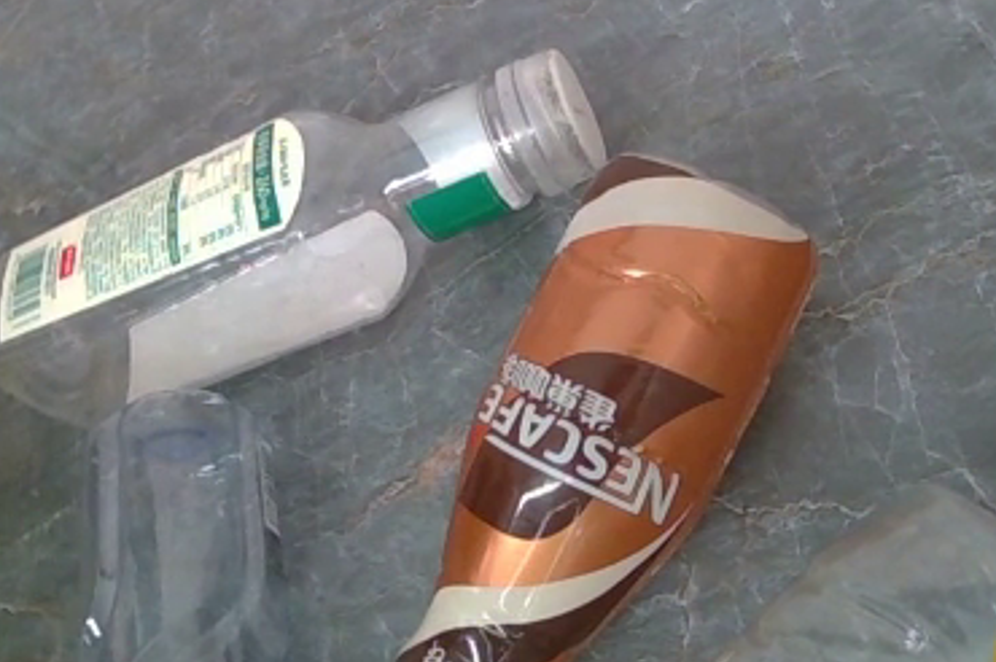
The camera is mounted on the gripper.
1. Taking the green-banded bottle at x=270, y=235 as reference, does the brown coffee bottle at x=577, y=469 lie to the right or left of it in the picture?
right
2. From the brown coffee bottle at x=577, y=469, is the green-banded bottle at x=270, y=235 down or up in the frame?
up
